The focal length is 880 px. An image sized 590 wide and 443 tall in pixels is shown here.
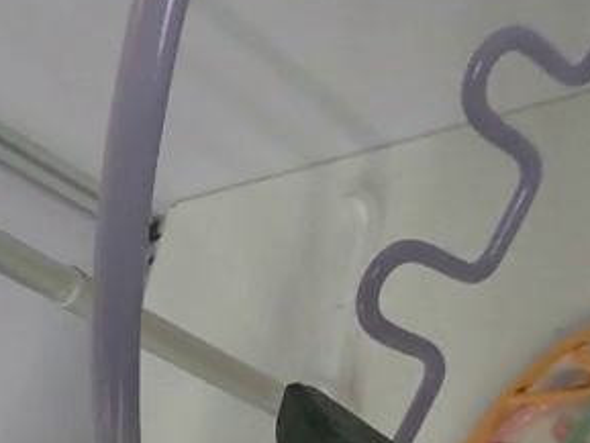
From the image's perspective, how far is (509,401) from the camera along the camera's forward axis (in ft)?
1.87

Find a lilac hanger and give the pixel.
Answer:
(119, 278)

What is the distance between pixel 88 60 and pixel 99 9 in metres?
0.07

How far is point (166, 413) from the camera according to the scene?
0.79 m

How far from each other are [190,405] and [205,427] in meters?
0.03

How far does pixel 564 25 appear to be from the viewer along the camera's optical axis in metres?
0.61

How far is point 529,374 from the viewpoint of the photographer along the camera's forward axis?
57.0 cm

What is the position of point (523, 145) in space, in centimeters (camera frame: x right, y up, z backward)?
(14.9, 4.9, -65.2)

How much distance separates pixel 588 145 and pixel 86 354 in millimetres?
542

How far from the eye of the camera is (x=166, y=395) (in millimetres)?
801

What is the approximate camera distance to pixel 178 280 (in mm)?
868

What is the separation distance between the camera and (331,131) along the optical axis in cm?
76.2

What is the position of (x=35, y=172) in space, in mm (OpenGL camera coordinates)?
(-272, 53, -898)

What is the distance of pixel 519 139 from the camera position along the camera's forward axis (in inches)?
25.83

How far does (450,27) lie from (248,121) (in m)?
0.20
